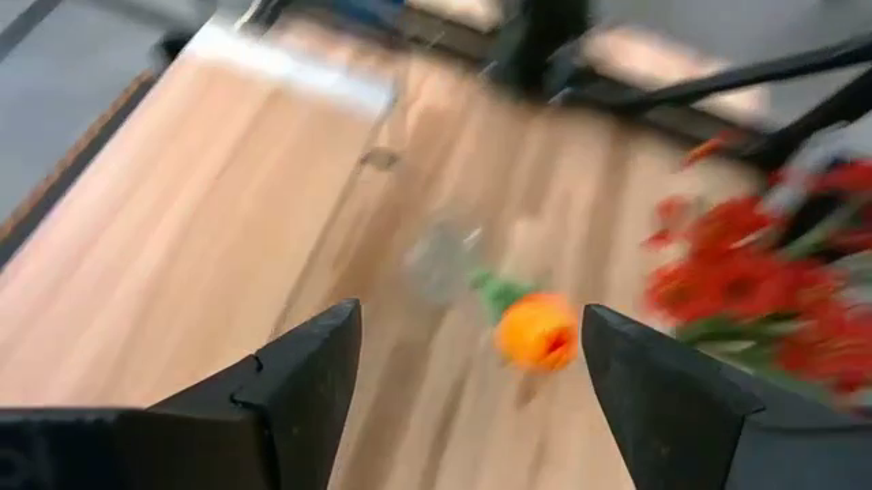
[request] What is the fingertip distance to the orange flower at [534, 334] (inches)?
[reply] 3.7 in
